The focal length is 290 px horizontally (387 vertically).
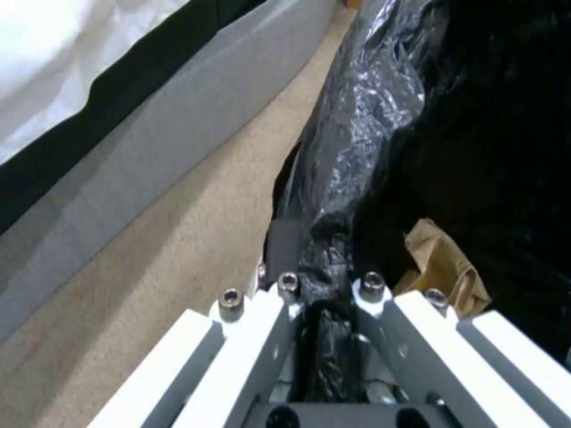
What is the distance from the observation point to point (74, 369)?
442 millimetres

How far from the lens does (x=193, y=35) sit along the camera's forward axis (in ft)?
1.717

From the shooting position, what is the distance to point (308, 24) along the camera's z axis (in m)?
0.816

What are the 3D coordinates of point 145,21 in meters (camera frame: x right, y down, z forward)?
(-0.188, -0.192, 0.383)

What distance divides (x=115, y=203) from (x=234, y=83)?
0.313 meters

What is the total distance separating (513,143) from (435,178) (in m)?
0.048

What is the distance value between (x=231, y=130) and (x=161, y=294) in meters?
0.339

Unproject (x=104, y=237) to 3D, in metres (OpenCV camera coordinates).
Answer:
(-0.337, 0.034, 0.530)

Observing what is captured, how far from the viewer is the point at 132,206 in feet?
1.832

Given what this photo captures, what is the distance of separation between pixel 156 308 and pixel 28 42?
0.339 meters

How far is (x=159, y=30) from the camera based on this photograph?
0.430 m

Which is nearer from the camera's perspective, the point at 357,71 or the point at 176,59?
the point at 357,71

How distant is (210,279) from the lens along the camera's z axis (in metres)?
0.532

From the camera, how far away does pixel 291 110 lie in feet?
2.592

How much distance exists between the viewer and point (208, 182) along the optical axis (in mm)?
648

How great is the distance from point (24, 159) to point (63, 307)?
0.836 feet

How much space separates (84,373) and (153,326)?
4.20 inches

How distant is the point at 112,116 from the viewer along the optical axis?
41.8 centimetres

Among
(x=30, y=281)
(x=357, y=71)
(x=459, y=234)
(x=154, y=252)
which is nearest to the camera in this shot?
(x=357, y=71)

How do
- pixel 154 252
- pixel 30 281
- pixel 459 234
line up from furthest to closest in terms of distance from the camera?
pixel 154 252
pixel 30 281
pixel 459 234

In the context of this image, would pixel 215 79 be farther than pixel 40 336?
Yes

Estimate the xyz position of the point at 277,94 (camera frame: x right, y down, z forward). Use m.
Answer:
(-0.024, -0.249, 0.813)
